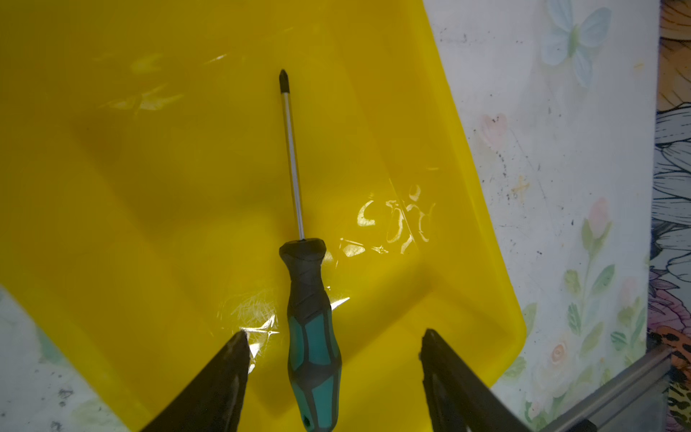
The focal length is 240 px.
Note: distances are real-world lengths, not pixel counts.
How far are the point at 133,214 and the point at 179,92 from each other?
0.068 metres

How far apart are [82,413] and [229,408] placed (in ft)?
0.456

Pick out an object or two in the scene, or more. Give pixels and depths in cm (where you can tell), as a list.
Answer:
- screwdriver (310,318)
- yellow bin (149,187): 13.4 cm

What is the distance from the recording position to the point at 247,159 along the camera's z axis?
151 millimetres

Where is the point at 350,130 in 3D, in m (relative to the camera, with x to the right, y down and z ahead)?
(0.007, -0.052, 0.170)

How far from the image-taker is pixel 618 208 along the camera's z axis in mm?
291

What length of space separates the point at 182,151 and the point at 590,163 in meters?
0.388

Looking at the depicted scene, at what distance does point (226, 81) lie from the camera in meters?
0.142

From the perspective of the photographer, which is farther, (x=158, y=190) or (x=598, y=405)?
(x=598, y=405)

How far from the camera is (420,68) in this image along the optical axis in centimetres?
11.8

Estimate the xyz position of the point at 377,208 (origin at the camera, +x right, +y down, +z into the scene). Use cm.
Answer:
(2.9, -0.1, 18.3)

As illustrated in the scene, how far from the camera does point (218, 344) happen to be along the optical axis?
6.15 inches

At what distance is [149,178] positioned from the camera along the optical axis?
134mm

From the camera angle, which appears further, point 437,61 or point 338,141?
point 338,141

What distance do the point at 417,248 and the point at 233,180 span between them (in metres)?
0.145

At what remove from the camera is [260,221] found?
0.157 meters

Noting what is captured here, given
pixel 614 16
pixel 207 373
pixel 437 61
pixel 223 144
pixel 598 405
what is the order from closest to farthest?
pixel 207 373 < pixel 437 61 < pixel 223 144 < pixel 614 16 < pixel 598 405

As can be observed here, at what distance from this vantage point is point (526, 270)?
248mm
